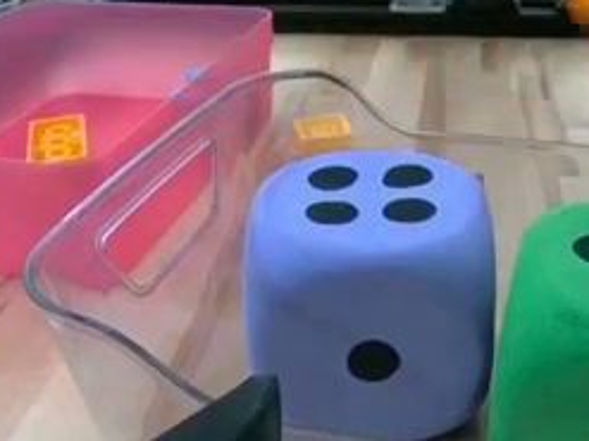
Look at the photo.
[request] Jaw opening for the purple die? In centimetres, please. A rough figure will do.
[reply] 8 cm
[request] i need the depth for the purple die
In centimetres, please. A rough figure will do.
[reply] 24 cm
